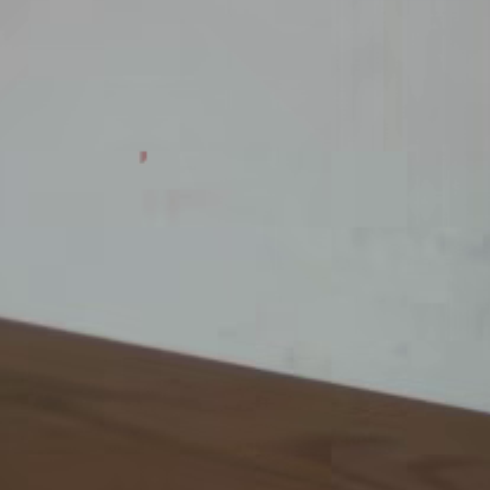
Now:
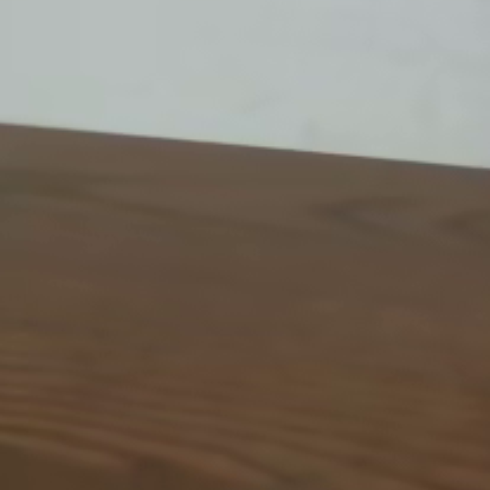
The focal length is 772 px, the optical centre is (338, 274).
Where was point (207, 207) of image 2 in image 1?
[190, 437]
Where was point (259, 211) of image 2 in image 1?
[238, 446]
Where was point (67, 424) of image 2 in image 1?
out of view
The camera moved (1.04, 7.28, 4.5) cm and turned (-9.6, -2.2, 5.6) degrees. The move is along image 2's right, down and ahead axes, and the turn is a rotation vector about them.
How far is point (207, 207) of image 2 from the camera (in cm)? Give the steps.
In image 1: (190, 437)
Lens distortion: small
With the camera's turn undone = (190, 437) rotated by (9.6, 2.2, -5.6) degrees = (233, 317)
Shift in y = 317 - 207 = 110 px
Pixels from centre = 317 - 274 = 43 px
Depth = (focal length * move down - pixels from centre * move ahead) / shift = (772 * 7.28 - 43 * 4.5) / 110 = (5620.16 - 193.5) / 110 = 5426.66 / 110 = 49.3 cm
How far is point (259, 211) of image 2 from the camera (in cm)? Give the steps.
In image 1: (238, 446)
Lens distortion: small
With the camera's turn undone = (238, 446) rotated by (9.6, 2.2, -5.6) degrees = (281, 321)
Shift in y = 321 - 211 = 110 px
Pixels from centre = 321 - 274 = 47 px
Depth = (focal length * move down - pixels from centre * move ahead) / shift = (772 * 7.28 - 47 * 4.5) / 110 = (5620.16 - 211.5) / 110 = 5408.66 / 110 = 49.2 cm
